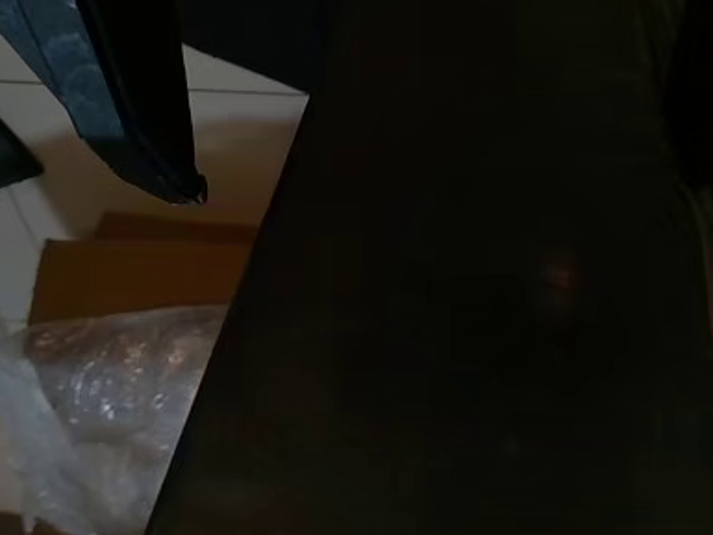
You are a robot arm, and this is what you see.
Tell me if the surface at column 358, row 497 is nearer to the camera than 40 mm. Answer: no
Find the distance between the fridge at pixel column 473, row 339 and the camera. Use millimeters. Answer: I'd estimate 86 mm.
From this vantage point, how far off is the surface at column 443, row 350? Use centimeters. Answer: About 8.5 cm.
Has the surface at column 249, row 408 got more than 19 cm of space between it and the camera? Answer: no
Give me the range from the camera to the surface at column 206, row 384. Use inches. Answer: Depth: 3.6 in.
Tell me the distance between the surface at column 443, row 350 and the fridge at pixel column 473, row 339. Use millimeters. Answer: 4 mm or so.
